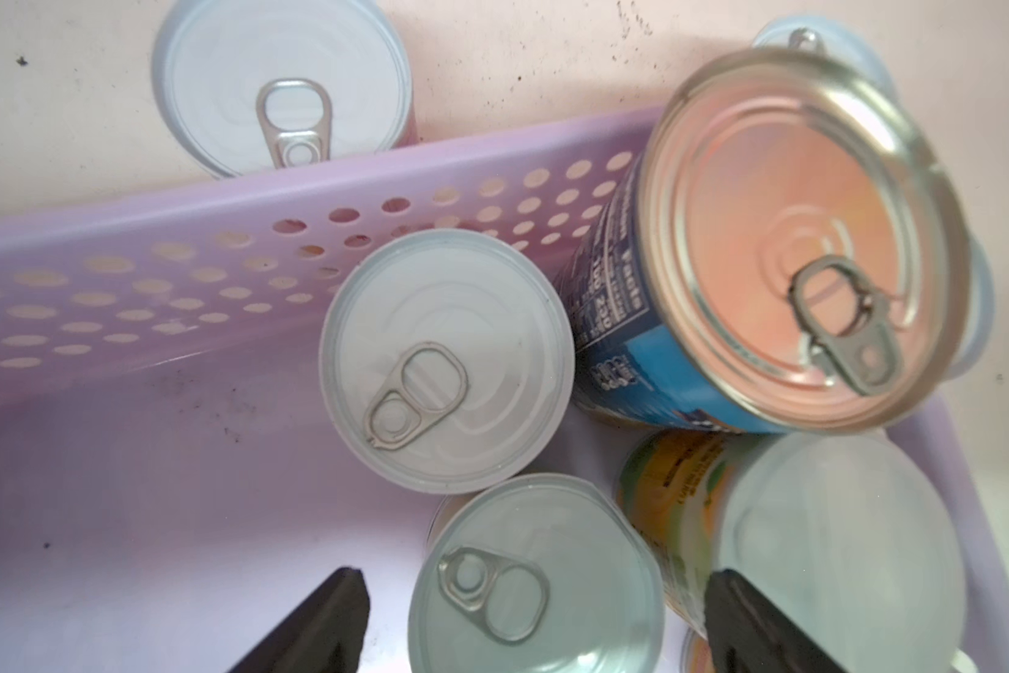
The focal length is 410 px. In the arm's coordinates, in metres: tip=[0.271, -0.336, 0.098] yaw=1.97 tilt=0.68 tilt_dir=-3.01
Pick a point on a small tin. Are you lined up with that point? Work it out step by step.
Small tin: at (537, 610)
Where the gripper would land if lowered straight down: (518, 562)
Gap right in the image ≈ 0.005 m
Gap up in the image ≈ -0.013 m
Image right, in the arm's axes = (cos(yaw), sin(yaw)) = (cos(1.97), sin(1.97)) = (-0.389, 0.921)
Image up, in the arm's axes = (-sin(yaw), cos(yaw)) = (-0.921, -0.389)
Move = gap right × image right + gap up × image up = 0.005 × (-0.389, 0.921) + (-0.013) × (-0.921, -0.389) = (0.010, 0.010) m
Target = tip + move = (0.271, -0.336) + (0.010, 0.010) = (0.281, -0.326) m
Distance to move = √(0.010² + 0.010²) = 0.014 m
Lined up (within 0.02 m)? 0.014 < 0.02, so yes
